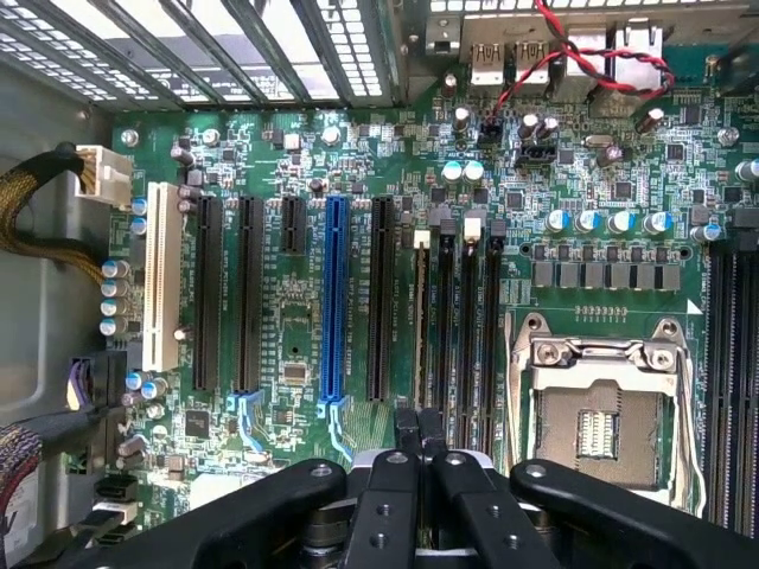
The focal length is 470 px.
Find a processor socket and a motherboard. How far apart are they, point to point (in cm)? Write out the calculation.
Processor socket: at (598, 415), depth ~ 19.8 cm
Motherboard: at (285, 154), depth ~ 21.7 cm
Difference in the image plane ~ 18.0 cm
Depth difference = 21.7 - 19.8 = 1.9 cm
Distance = sqrt(difference in the image plane**2 + depth difference**2) = sqrt(18.0**2 + 1.9**2) = 18.1 cm
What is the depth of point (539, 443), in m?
0.201
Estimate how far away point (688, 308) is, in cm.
19.6
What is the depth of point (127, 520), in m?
0.219
